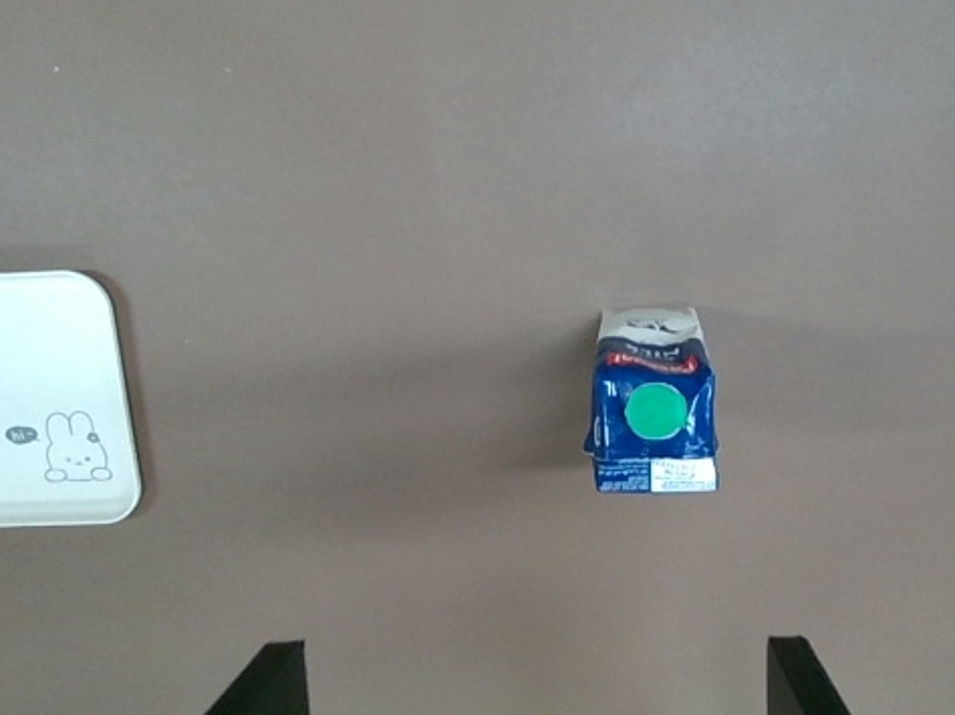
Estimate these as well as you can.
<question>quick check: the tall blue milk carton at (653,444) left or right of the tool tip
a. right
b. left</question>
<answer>a.</answer>
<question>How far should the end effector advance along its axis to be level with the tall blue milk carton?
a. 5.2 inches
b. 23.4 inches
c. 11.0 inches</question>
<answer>c.</answer>
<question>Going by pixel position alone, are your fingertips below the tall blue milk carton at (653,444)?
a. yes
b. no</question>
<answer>a.</answer>
